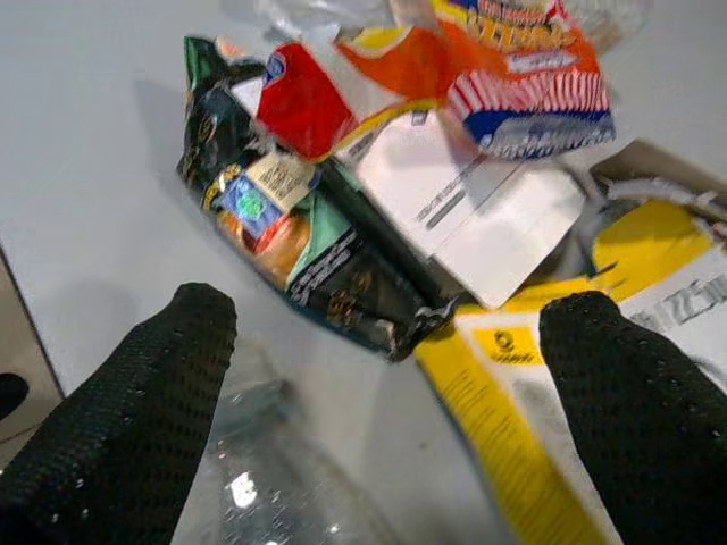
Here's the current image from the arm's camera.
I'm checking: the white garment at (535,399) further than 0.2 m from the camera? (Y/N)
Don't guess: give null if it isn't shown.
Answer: null
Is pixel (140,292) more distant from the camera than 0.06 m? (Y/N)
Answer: Y
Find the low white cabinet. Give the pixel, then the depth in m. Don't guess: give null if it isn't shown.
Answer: null
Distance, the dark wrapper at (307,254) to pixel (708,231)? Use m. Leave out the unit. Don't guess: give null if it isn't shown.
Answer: 0.132
